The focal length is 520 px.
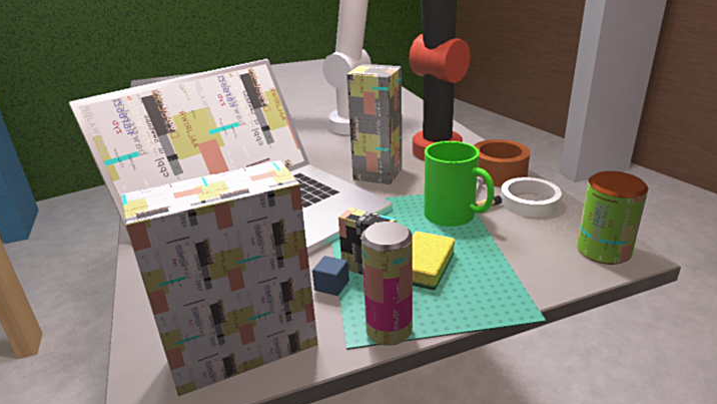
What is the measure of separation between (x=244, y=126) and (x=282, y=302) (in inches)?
18.21

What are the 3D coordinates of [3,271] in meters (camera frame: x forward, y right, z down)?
(1.790, -1.164, 0.227)

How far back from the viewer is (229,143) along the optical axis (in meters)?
0.904

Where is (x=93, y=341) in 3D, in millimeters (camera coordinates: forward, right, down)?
(1973, -967, 510)

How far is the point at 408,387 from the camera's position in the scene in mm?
1689

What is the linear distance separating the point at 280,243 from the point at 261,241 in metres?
0.019

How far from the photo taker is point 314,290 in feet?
2.200

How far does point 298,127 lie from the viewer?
1206 mm

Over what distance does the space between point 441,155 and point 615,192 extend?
0.270m

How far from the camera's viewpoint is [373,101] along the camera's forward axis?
0.868 m

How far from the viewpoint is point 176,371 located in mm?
524

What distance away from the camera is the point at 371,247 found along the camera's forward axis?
1.704ft

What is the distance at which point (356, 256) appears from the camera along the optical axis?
0.685 m

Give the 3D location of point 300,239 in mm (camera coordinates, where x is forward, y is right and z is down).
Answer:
(519, -56, 37)

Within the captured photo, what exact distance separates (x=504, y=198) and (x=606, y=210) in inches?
7.84

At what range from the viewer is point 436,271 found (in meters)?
0.651

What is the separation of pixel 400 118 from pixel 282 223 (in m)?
0.481
